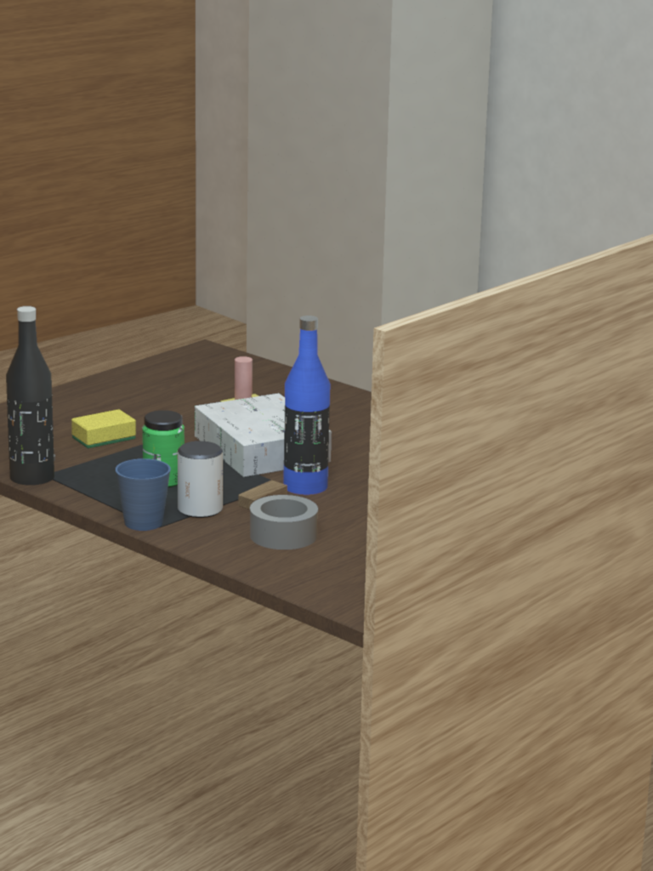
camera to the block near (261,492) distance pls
Approx. 10.7 ft.
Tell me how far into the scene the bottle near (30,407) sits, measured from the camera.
Approx. 10.7 ft.
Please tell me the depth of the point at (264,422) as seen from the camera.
Approx. 11.3 ft.
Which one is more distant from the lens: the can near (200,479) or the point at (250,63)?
The point at (250,63).
